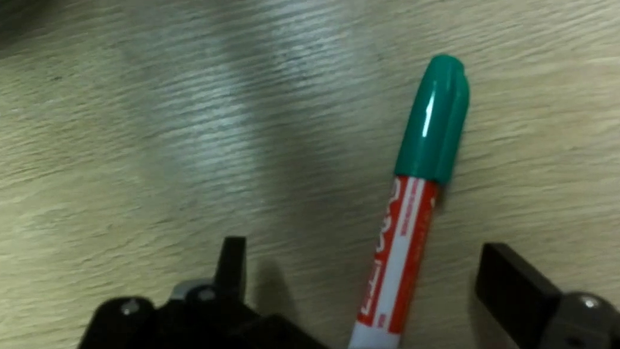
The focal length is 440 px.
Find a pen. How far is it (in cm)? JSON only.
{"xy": [441, 100], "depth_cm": 16.8}
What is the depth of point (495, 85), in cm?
17.9
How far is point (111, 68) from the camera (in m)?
0.197
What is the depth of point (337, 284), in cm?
18.2
